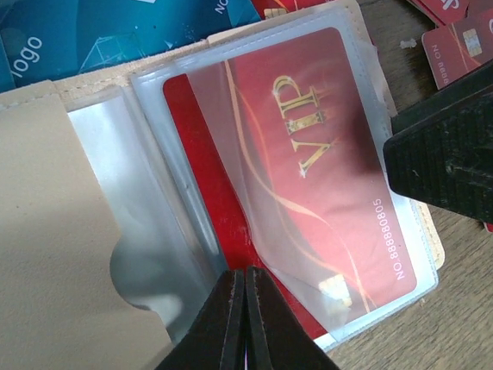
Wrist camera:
Query: Does the red VIP card @ [280, 106] surpass 10 centimeters in width?
A: Yes B: No
Result: B
Query: What's the distance to the red VIP card @ [280, 106] from the camera position?
A: 3.1 centimeters B: 9.6 centimeters C: 5.5 centimeters
Result: B
Query: Sanity check: how long is the red VIP card @ [280, 106] really?
A: 38.2 centimeters B: 8.5 centimeters C: 18.0 centimeters D: 81.0 centimeters
Result: B
